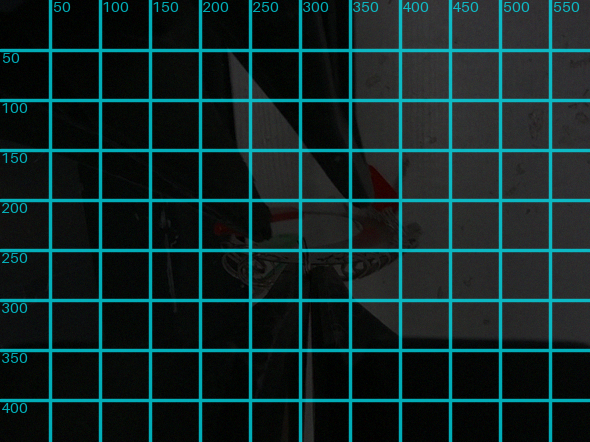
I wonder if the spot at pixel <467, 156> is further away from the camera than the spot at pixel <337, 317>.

Yes.

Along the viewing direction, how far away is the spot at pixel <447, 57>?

Roughly 11.2 inches.

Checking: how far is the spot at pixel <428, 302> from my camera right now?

Roughly 12.6 inches.

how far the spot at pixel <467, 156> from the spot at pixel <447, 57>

Roughly 2.9 inches.

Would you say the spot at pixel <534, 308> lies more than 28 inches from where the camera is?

No.

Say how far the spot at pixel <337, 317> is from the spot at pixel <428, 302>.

Roughly 10.0 inches.

